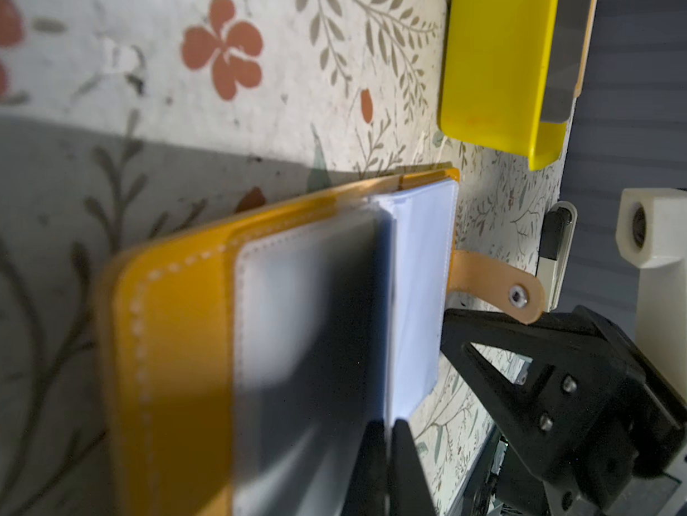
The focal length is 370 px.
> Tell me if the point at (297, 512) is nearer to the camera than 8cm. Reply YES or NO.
NO
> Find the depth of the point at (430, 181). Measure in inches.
5.5in
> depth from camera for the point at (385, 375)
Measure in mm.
127mm
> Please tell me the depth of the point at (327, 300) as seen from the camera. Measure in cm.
10.0cm
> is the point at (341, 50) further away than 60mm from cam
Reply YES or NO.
YES
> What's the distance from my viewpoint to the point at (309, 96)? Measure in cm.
9.0cm
